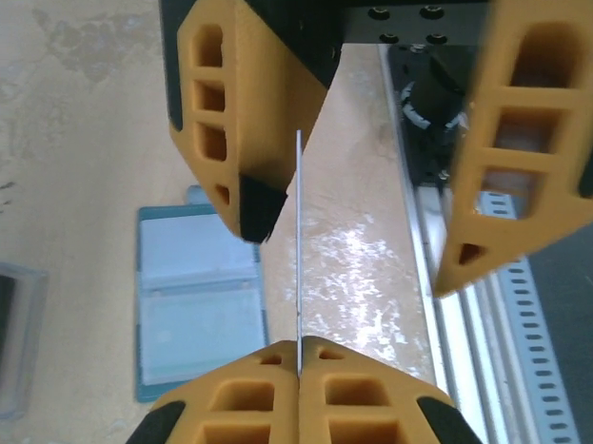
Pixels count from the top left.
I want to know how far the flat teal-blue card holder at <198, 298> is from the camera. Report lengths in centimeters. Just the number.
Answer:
30.9
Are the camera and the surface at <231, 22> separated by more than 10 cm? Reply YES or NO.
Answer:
NO
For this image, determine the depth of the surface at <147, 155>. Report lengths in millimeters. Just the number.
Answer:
355
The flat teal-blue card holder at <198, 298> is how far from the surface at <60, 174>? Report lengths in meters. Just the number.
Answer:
0.171
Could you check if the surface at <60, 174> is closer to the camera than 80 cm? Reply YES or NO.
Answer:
YES
